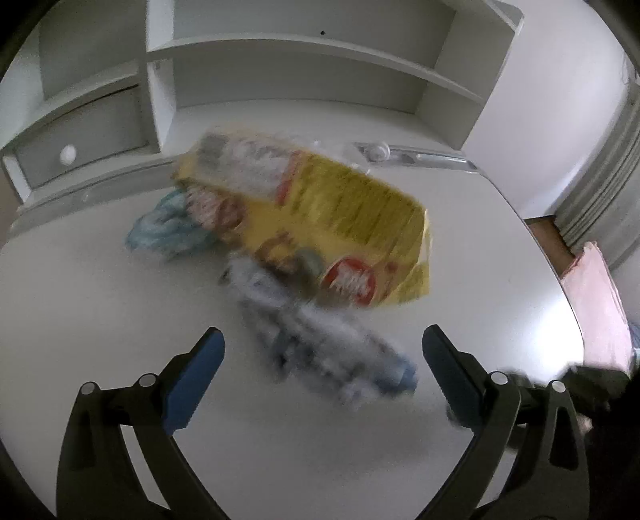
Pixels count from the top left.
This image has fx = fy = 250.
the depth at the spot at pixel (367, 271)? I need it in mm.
Somewhere near 125 mm.
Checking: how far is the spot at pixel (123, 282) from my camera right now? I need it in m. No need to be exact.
It's roughly 0.15 m from the lens.
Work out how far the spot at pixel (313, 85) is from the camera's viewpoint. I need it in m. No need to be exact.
Maybe 0.36 m.
